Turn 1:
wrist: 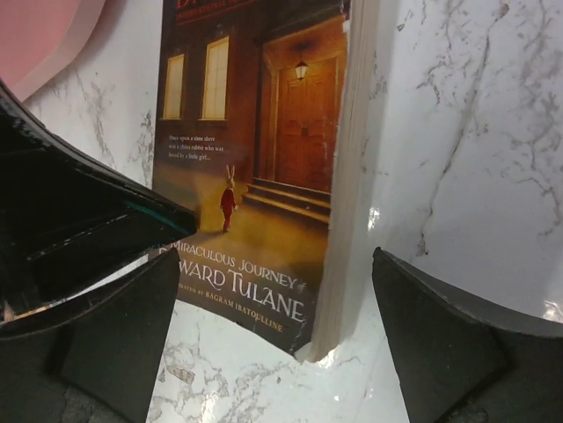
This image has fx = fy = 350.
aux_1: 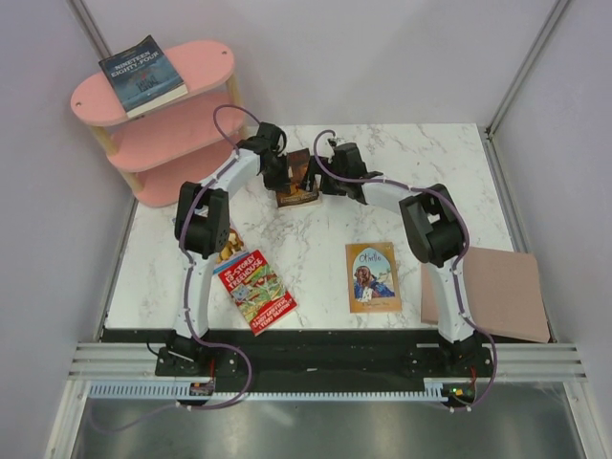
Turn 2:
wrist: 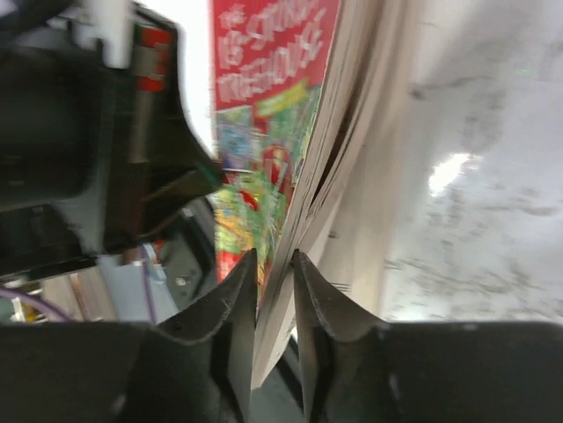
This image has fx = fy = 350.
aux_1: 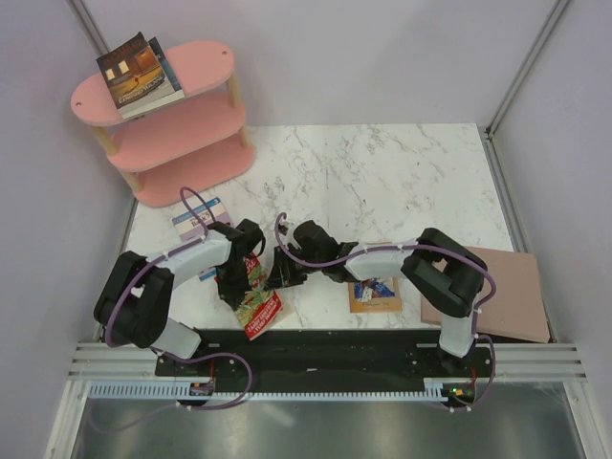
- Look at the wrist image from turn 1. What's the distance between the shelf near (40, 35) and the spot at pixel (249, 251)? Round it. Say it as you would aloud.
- Twenty-five centimetres.
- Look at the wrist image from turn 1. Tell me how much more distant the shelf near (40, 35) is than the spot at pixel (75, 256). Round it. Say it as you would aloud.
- Twelve centimetres.
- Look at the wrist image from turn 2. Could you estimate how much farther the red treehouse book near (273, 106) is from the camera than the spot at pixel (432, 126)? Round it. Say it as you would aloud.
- Five centimetres.
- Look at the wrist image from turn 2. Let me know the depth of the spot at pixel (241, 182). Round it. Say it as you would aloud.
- Twenty-two centimetres.
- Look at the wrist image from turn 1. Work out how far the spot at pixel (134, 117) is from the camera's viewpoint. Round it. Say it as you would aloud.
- Twenty-four centimetres.
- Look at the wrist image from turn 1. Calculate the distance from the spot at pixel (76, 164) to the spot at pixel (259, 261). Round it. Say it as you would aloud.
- Nine centimetres.
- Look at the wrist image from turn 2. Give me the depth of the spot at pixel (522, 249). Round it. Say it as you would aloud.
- Twelve centimetres.
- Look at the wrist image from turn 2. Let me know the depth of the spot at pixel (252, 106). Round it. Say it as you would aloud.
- Twenty centimetres.
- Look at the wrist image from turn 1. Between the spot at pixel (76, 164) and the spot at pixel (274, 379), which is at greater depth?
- The spot at pixel (274, 379).
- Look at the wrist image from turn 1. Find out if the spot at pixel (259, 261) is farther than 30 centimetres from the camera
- No.
